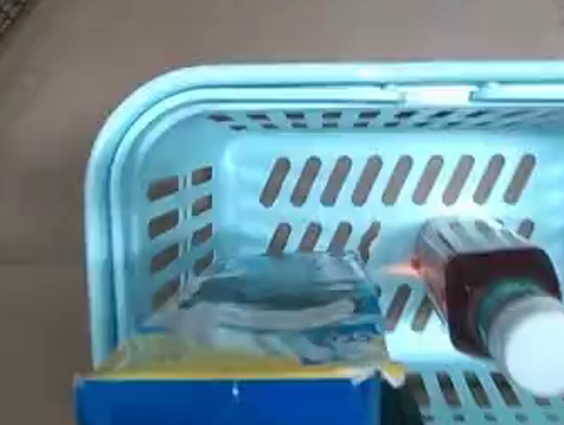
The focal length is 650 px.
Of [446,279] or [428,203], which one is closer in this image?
[446,279]

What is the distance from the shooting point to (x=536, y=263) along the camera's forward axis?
1.091ft

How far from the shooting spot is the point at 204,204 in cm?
43.8

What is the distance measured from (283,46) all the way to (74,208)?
193mm

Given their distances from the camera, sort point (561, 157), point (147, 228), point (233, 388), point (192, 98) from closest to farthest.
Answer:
point (233, 388)
point (192, 98)
point (147, 228)
point (561, 157)

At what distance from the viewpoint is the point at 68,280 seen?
1.614ft

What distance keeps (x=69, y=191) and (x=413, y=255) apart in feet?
0.837

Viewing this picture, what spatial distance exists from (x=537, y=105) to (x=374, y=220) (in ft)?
0.627

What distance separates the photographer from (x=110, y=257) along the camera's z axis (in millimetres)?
301

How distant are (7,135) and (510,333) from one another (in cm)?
37.7

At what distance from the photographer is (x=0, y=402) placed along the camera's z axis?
50.9 centimetres

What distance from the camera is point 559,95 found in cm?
28.0

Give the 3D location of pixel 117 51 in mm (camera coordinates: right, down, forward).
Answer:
(-117, -115, 465)

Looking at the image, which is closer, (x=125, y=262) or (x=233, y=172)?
(x=125, y=262)

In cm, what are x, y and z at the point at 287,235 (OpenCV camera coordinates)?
(0.4, 1.6, 47.4)

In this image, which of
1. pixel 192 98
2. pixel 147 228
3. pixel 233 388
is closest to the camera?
pixel 233 388

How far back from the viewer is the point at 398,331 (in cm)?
47.9

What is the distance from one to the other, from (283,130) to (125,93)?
11.8 cm

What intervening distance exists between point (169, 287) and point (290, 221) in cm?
13.3

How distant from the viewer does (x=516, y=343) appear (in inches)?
10.62

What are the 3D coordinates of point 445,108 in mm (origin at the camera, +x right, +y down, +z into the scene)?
(77, -49, 305)

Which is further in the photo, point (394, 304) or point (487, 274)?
point (394, 304)

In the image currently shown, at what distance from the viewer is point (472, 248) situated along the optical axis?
0.358 m
